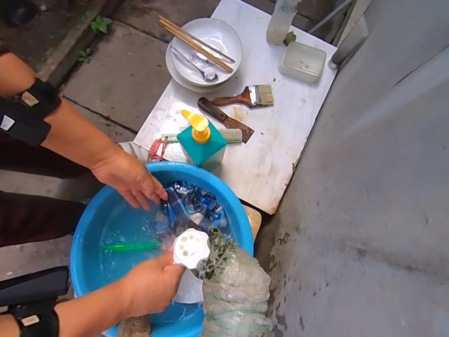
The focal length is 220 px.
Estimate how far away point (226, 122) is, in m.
0.646
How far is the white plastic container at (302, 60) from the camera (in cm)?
70.5
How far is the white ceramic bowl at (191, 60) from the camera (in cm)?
63.2
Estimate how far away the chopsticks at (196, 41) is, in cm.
62.0
